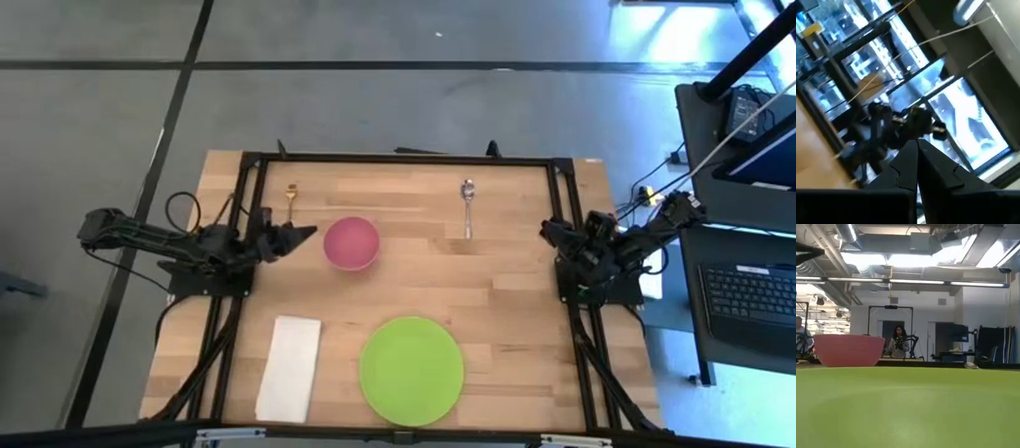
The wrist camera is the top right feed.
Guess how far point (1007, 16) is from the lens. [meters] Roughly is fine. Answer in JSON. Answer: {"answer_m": 2.91}
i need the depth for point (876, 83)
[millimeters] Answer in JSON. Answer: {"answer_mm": 1389}
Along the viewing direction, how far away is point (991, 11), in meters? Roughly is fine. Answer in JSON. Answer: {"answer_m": 3.11}
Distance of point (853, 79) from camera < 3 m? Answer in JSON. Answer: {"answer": true}
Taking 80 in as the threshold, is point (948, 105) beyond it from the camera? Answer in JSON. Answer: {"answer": true}
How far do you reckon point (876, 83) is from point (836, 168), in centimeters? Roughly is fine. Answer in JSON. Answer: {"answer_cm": 84}
